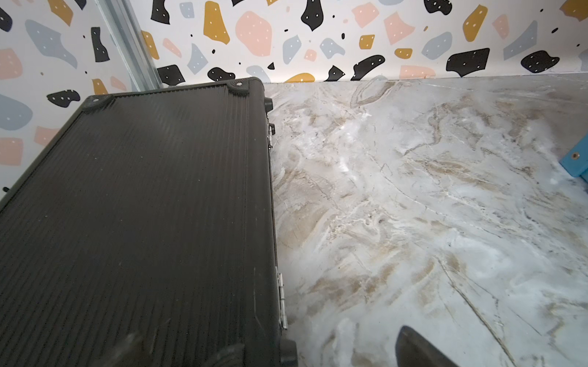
Depth-wise, of pixel [427, 137] and pixel [441, 220], the nearer is pixel [441, 220].
Pixel [150, 341] and pixel [427, 137] are 0.316 meters apart.
From the camera's viewpoint, the farther of pixel [468, 134] and pixel [150, 341] is pixel [468, 134].
Pixel [311, 363] appears at a camera distance of 0.149 meters.
The nearer to the camera, of pixel [323, 142] and pixel [147, 313], is pixel [147, 313].
